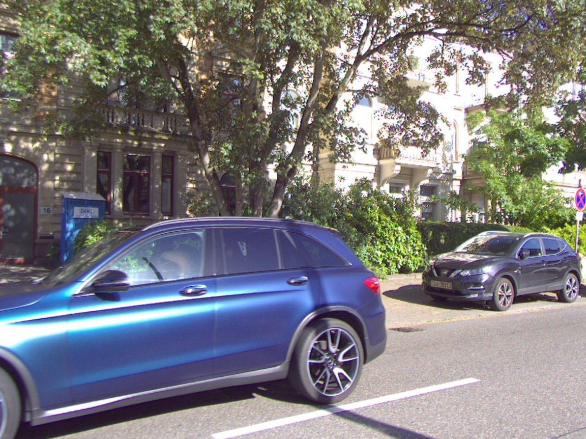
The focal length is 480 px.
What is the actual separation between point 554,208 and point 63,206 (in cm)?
1879

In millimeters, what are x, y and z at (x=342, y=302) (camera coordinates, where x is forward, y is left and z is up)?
(4462, -446, -730)

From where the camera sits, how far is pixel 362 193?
18.5 meters

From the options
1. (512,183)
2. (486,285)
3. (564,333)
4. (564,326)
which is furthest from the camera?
(512,183)

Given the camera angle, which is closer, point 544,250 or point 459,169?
point 544,250

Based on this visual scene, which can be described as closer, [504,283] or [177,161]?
[504,283]

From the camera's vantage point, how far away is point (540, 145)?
1322 centimetres

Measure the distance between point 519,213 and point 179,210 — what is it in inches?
614

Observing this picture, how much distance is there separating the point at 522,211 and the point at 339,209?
32.9 feet

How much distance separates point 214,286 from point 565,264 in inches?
426

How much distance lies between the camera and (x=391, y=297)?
4.96 meters

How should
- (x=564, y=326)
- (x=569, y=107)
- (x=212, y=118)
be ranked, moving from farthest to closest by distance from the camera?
(x=212, y=118)
(x=569, y=107)
(x=564, y=326)

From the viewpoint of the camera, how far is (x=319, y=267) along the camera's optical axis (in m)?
4.48

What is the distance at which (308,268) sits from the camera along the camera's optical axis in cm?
438

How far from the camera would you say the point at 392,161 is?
2247 cm

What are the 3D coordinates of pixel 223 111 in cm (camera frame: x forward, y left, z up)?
(1445, 210, 311)

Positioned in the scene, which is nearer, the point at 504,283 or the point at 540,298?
the point at 504,283

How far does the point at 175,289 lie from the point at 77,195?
12135 millimetres

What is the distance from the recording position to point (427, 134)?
13.2 metres

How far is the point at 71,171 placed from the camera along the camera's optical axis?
55.8ft

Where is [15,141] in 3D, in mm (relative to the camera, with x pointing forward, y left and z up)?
(16218, 9515, 2585)

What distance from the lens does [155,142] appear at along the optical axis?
17.6m

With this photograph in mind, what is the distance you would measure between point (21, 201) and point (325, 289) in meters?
15.7
